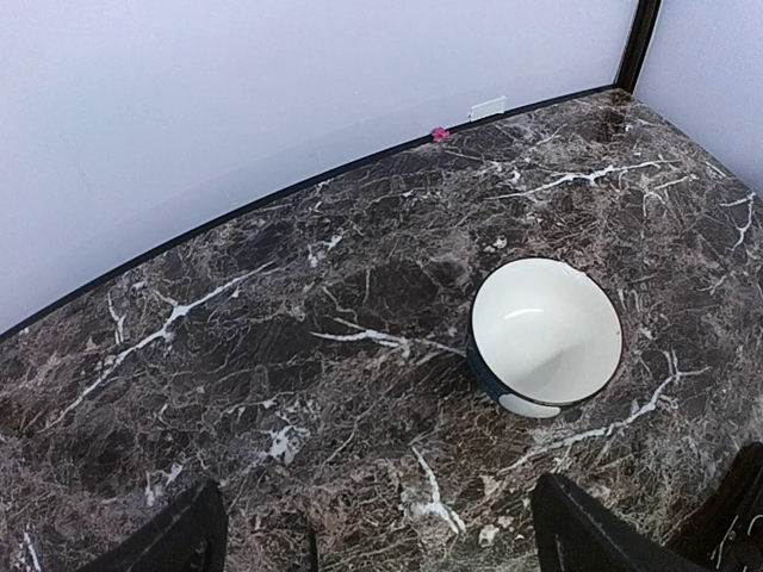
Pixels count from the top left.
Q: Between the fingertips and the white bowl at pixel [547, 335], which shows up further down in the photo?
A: The fingertips
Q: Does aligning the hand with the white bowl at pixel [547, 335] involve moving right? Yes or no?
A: Yes
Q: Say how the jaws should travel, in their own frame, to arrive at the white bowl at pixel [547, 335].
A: Right by 0.134 m, down by 0.069 m and forward by 0.196 m
